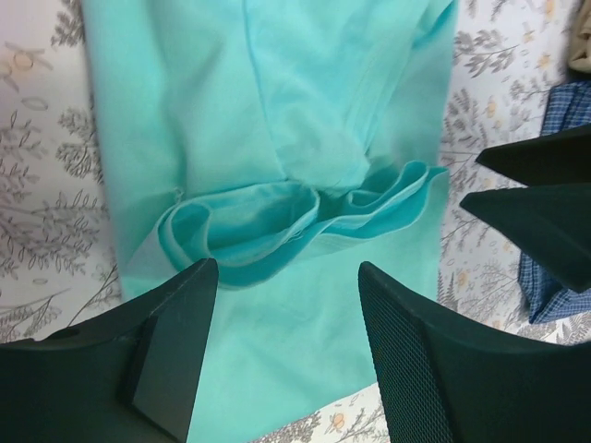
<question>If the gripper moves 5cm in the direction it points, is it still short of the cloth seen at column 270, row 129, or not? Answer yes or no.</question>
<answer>Yes</answer>
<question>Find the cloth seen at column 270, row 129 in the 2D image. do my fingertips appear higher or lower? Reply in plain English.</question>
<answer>The fingertips are lower in the 2D image.</answer>
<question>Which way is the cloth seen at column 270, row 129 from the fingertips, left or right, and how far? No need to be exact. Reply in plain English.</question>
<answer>1cm to the left to line up with the cloth seen at column 270, row 129.</answer>
